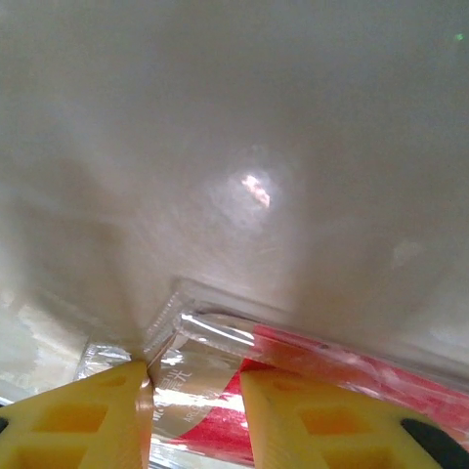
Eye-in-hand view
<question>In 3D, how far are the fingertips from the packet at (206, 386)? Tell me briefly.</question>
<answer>Estimated at 0.8 centimeters.</answer>
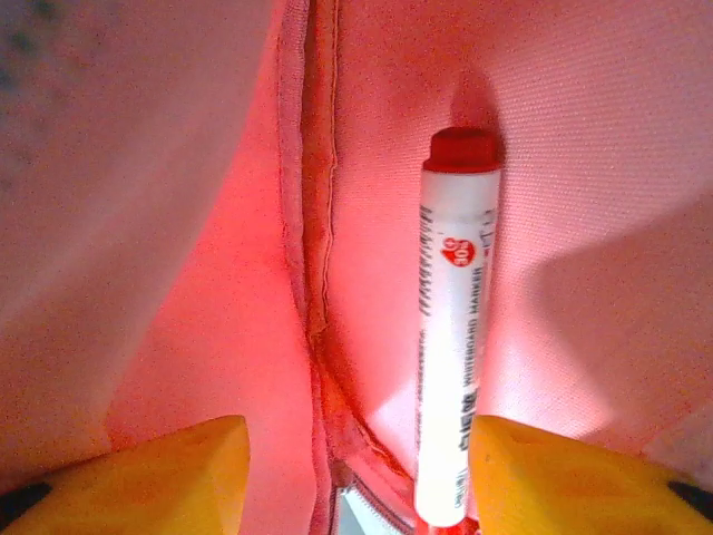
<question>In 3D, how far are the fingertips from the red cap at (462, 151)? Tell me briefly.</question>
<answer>Estimated at 6.2 centimeters.</answer>
